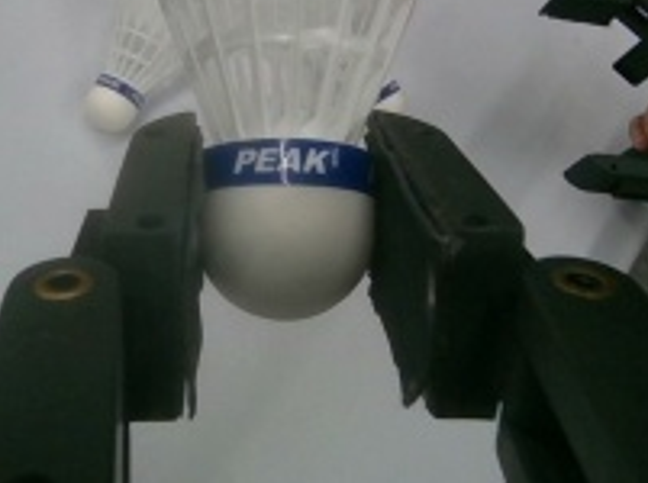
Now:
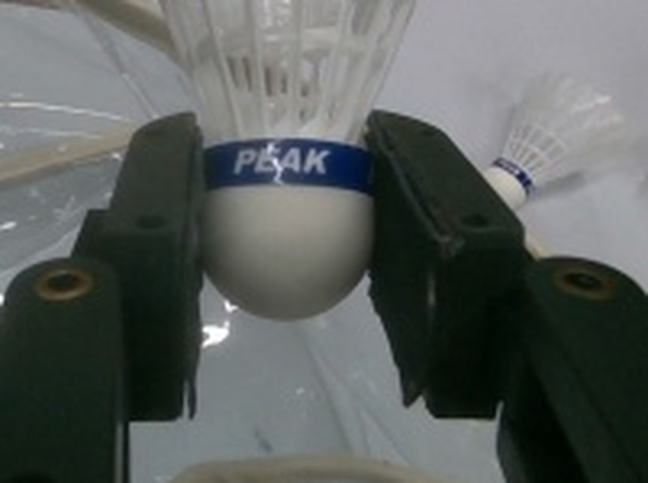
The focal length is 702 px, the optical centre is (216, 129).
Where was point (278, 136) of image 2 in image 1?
moved
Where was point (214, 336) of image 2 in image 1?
out of view
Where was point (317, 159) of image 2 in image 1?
moved
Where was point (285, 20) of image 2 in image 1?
moved
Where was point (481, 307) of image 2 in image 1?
on the gripper
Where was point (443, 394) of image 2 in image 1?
on the gripper
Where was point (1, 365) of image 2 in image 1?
on the gripper
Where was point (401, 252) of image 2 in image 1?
on the gripper
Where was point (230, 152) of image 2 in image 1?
on the gripper
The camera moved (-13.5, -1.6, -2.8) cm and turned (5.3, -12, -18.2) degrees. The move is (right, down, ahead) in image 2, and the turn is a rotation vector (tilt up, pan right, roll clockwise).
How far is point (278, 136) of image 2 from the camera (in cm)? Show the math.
Same point in image 1: it moved, so can't triangulate
Depth ≈ 8.6 cm
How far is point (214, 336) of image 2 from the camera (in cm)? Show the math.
Same point in image 1: out of view, so can't triangulate
Depth ≈ 31.9 cm
